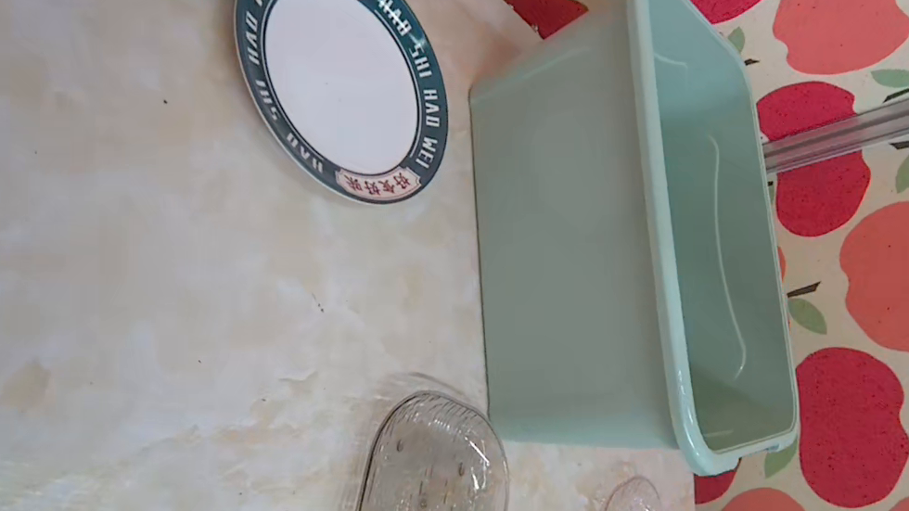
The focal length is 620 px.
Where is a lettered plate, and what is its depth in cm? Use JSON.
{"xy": [331, 40], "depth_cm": 45.8}
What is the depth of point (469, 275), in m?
0.542
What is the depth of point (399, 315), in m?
0.471
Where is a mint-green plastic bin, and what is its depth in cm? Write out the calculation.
Location: (633, 303)
Edge pixels: (615, 3), (646, 446)
Span in pixels = sqrt((646 - 615)^2 + (446 - 3)^2) = 444 px
True span ≈ 30.3 cm
Distance = focal length * true span / span in pixels = 620 * 30.3 / 444 = 42.3 cm
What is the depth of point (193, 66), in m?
0.374
